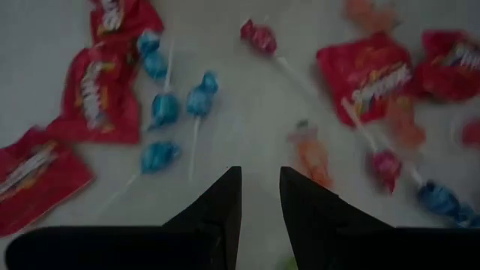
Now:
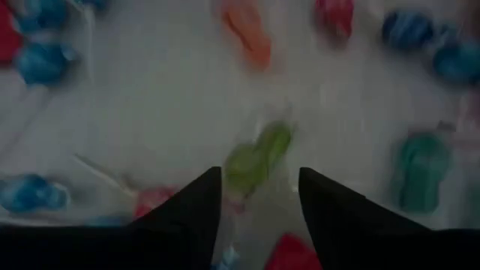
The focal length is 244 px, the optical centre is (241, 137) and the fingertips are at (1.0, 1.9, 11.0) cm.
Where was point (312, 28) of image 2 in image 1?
[363, 173]
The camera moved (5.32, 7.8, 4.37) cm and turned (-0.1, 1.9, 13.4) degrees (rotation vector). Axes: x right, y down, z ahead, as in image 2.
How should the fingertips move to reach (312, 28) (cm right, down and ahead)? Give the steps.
Match in image 1: (363, 173)
Lens distortion: small
With the camera's turn undone = (363, 173) rotated by (0.1, -1.9, -13.4) degrees = (358, 144)
Shift in y = 144 - 28 = 116 px
Pixels from centre = 144 - 137 = 7 px
Depth = (focal length · move down - pixels from centre · move ahead) / shift = (244 · 7.8 - 7 · 4.37) / 116 = (1903.2 - 30.59) / 116 = 1872.61 / 116 = 16.1 cm
Right of the camera = (x - centre x) · depth / focal length = (312 - 241) · 16.1 / 244 = 4.7 cm
Down from the camera = (y - centre y) · depth / focal length = (28 - 137) · 16.1 / 244 = -7.2 cm
Offset = (right, down, depth) - fingertips = (4.7, -7.2, 16.1) - (1.0, 1.9, 11.0) = (3.7, -9.1, 5.1) cm
Would the fingertips close on that exact spot? no
